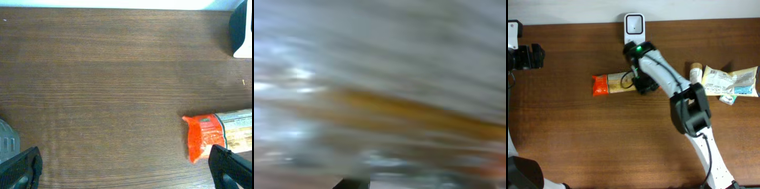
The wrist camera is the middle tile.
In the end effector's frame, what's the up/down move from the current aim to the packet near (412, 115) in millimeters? 33 millimeters up.
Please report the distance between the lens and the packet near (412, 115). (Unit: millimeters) 79 millimeters.
